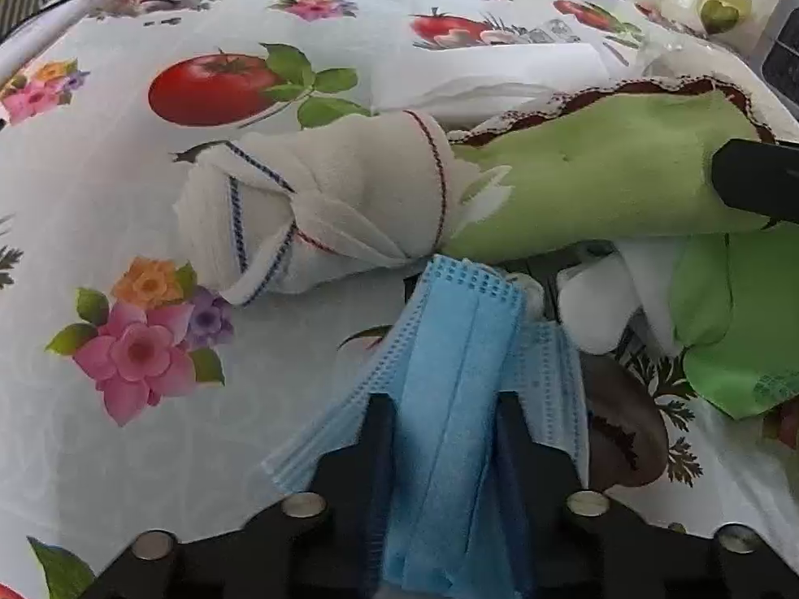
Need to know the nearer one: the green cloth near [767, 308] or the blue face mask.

blue face mask

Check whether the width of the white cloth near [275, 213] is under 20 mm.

No.

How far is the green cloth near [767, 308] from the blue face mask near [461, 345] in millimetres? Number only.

109

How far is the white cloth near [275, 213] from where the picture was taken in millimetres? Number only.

120

